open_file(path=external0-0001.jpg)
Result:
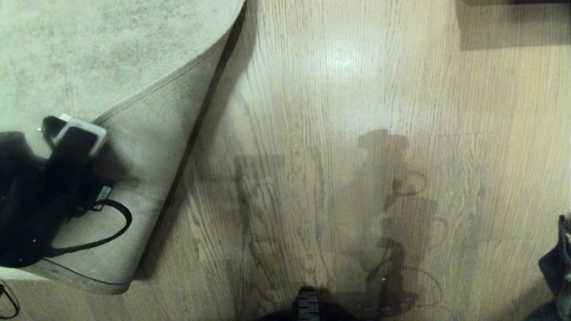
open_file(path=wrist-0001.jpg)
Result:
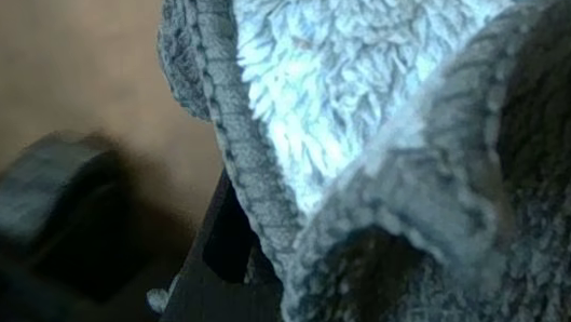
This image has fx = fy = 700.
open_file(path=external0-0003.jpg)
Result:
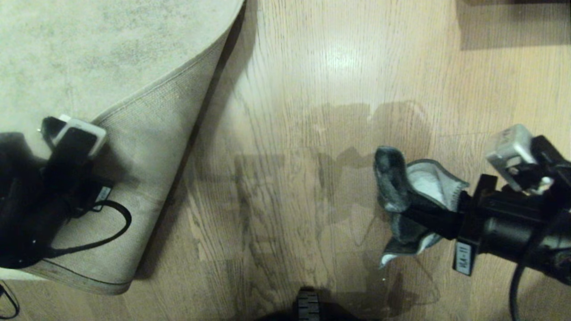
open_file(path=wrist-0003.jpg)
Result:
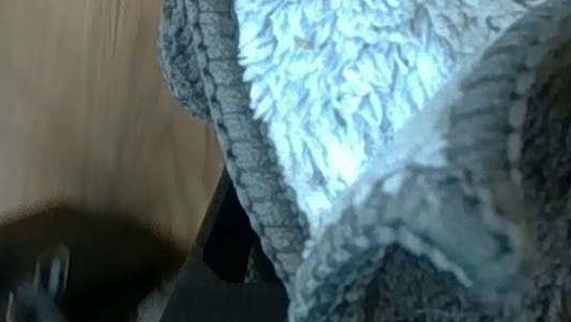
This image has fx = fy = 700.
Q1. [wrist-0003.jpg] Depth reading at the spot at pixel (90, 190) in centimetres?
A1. Estimated at 74.8 cm.

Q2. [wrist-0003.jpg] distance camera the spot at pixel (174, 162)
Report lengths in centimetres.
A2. The spot at pixel (174, 162) sits about 62.2 cm away.

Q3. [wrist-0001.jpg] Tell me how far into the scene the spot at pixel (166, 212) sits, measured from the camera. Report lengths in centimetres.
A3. Estimated at 67.4 cm.

